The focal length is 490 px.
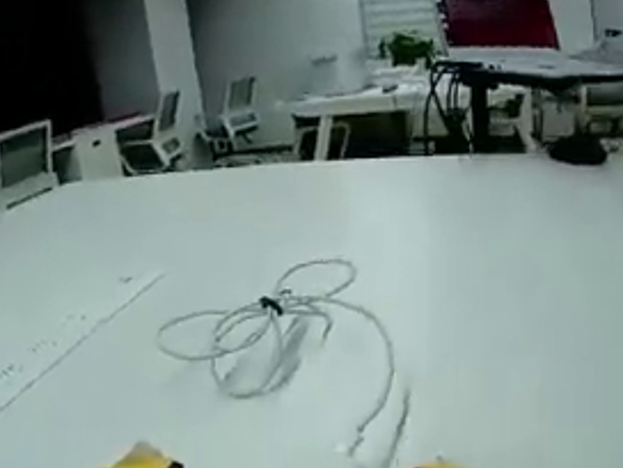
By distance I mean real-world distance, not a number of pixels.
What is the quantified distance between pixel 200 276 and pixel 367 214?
0.694 feet

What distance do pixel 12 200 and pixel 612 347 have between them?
2682mm

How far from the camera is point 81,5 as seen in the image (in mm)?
3802

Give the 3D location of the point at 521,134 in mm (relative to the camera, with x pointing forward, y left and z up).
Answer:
(2164, -1022, 481)

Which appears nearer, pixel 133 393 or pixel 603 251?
pixel 133 393

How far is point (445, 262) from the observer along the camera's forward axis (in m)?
0.416

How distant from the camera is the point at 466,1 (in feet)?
2.591

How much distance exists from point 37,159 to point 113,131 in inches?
27.75

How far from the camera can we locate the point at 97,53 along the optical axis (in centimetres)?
393.2

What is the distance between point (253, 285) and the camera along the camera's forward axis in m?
0.426

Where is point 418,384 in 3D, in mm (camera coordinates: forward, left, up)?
(271, -63, -88)

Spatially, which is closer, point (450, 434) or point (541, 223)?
point (450, 434)

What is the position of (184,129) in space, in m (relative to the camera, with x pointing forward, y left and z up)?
(4.201, 1.142, 0.945)

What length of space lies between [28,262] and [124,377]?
0.362 m

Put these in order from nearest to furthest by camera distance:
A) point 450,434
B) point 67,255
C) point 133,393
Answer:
point 450,434 → point 133,393 → point 67,255

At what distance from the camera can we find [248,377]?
300mm

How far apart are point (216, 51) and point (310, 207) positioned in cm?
449.3

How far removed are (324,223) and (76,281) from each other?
0.289 meters

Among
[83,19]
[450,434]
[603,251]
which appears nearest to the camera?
[450,434]

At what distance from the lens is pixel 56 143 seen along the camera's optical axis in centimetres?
265.0

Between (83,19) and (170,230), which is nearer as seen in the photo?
(170,230)

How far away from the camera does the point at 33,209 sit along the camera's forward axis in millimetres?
886

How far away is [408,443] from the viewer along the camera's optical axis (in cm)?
22.7
